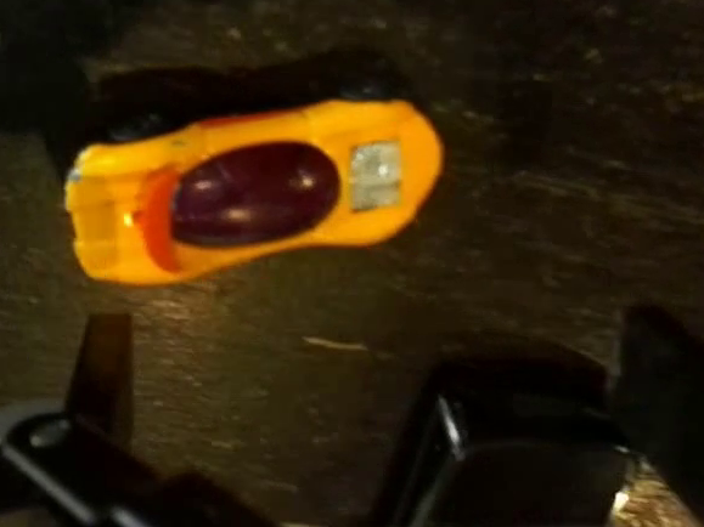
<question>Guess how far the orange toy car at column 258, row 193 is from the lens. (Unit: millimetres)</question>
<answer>167 millimetres</answer>
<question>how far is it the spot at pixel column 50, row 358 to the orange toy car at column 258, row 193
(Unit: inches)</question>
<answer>2.8 inches</answer>
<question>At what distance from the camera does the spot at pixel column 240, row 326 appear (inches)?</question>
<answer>8.2 inches</answer>
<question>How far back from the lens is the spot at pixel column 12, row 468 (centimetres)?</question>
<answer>10.6 centimetres</answer>
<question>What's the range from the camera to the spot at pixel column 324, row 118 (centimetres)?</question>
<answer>17.2 centimetres</answer>
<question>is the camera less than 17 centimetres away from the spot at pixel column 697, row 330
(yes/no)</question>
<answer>no</answer>
